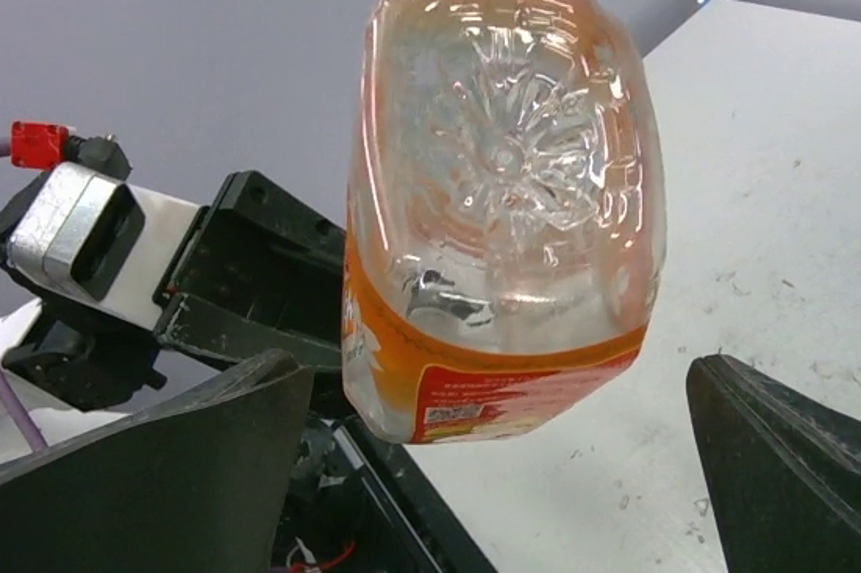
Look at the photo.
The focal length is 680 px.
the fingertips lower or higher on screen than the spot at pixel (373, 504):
higher
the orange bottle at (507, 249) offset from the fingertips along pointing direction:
0.9 cm
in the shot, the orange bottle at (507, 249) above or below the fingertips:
above
